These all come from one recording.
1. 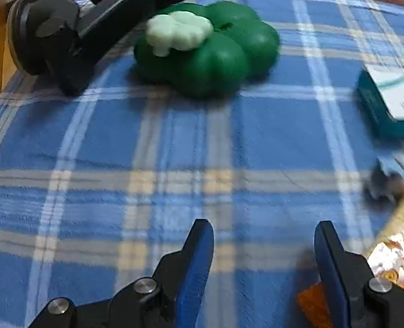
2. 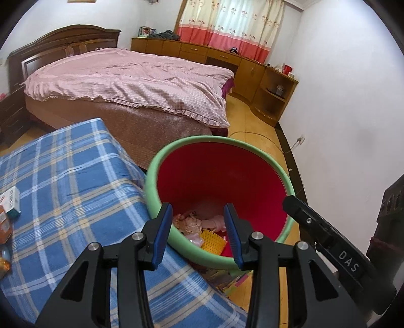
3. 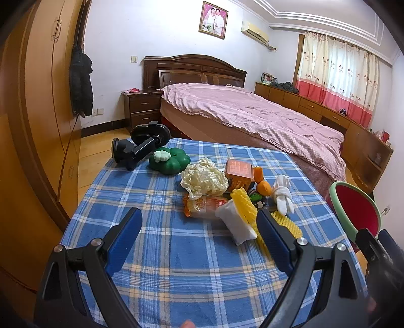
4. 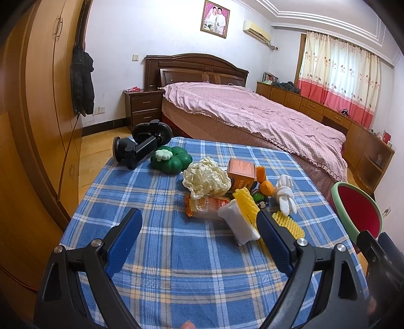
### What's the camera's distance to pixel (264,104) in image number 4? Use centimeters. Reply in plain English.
Somewhere near 177.1 cm.

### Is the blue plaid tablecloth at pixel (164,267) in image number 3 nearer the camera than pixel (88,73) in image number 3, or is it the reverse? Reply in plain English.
Should be the blue plaid tablecloth at pixel (164,267) in image number 3.

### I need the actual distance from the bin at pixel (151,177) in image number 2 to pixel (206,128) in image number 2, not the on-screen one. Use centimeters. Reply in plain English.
Straight line: 47.3 cm.

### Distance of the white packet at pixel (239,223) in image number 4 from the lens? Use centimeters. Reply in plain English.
I'd estimate 20.5 cm.

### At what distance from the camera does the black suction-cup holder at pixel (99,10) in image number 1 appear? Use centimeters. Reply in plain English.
Depth: 17.6 cm.

